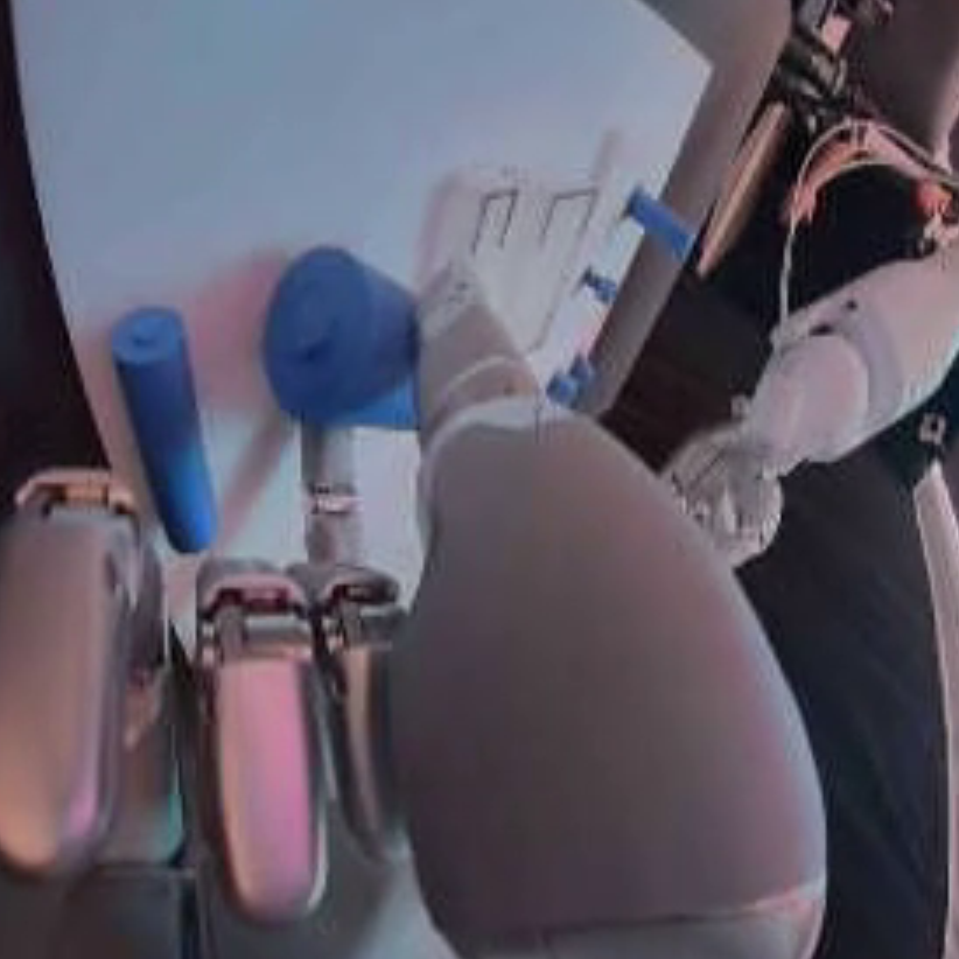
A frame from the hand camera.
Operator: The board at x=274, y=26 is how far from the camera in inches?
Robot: About 2.6 inches
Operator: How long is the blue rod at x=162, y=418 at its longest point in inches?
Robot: About 1.9 inches
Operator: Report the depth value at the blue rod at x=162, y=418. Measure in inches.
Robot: About 3.1 inches
